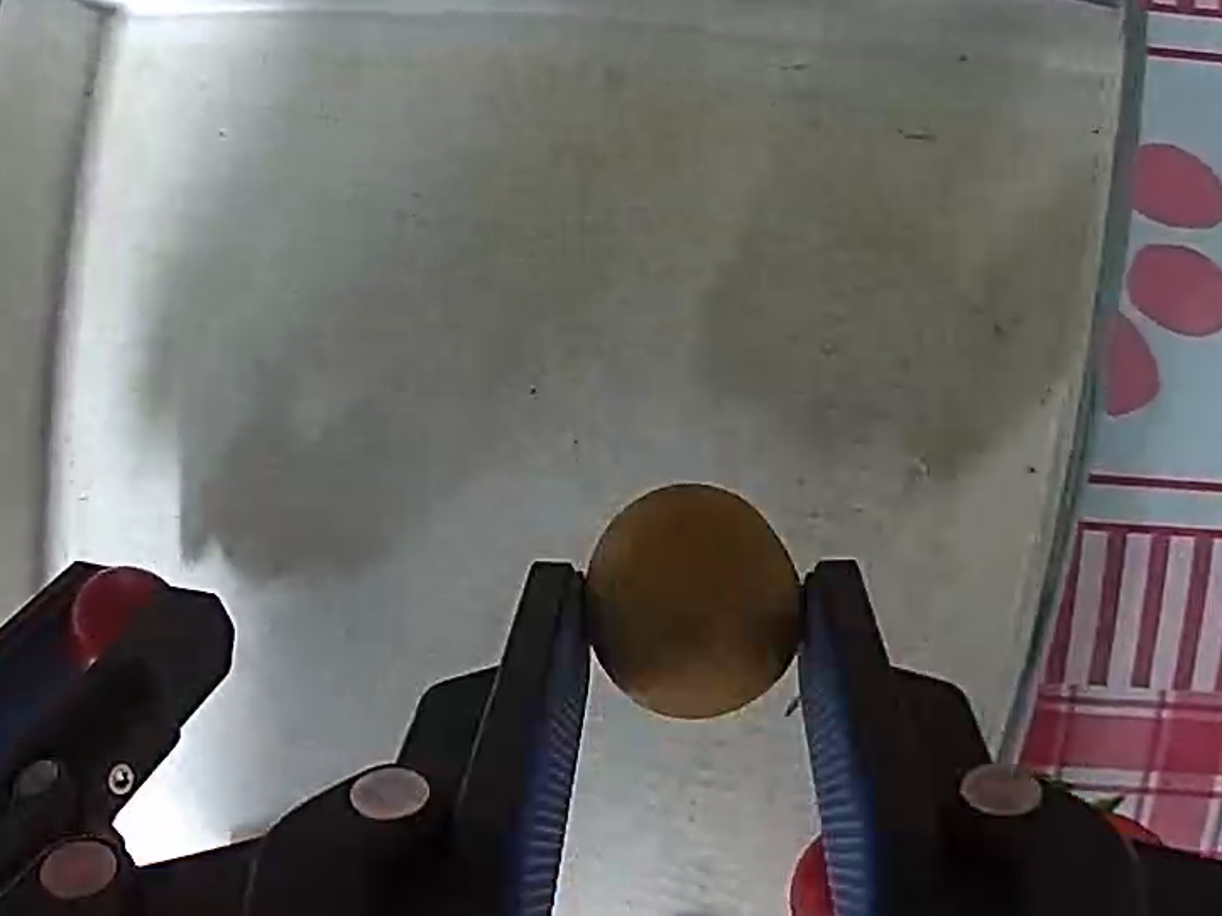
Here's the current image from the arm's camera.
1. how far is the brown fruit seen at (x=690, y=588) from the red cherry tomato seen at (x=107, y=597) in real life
Approx. 11.6 centimetres.
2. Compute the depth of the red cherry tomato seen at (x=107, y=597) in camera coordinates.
Approx. 16.0 centimetres.
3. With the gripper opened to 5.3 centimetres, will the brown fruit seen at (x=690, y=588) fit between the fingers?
Yep.
